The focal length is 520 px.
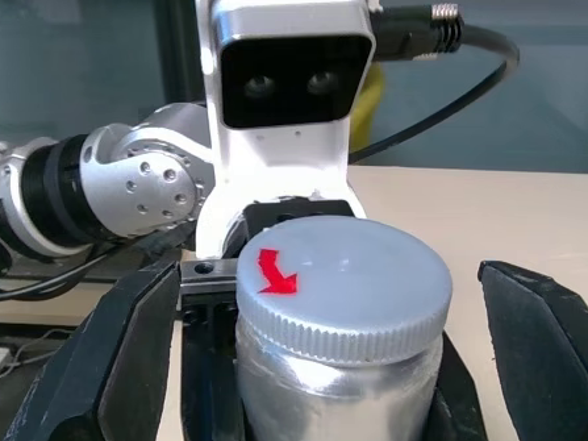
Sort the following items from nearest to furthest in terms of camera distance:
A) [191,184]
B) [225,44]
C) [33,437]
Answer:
[33,437] < [225,44] < [191,184]

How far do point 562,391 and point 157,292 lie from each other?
3.06 inches

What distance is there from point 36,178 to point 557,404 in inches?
10.73

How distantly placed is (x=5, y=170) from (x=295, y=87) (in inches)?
7.71

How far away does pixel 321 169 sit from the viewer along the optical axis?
20.5 cm

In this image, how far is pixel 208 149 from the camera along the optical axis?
0.838ft

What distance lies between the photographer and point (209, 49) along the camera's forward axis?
0.165 metres

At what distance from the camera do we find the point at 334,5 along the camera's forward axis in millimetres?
156

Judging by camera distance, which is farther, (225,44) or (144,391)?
(225,44)

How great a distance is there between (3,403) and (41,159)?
46.54 inches

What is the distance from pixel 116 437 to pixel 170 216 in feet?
0.643

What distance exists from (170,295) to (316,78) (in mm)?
89

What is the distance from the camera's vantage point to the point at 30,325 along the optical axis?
1.407 metres

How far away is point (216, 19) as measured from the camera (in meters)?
0.157

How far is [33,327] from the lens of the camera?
55.42 inches

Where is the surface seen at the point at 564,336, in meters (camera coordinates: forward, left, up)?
(0.090, -0.047, -0.020)

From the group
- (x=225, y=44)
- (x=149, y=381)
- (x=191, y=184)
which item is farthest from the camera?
(x=191, y=184)

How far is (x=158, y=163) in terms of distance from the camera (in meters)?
0.252

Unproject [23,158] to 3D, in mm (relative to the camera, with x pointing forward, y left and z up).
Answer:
(288, 150, 34)

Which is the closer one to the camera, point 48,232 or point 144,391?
point 144,391

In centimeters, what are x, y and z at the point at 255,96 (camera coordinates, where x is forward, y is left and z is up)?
(17.1, 1.2, 4.0)

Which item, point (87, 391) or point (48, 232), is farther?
point (48, 232)

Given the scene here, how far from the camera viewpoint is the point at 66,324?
138.1cm
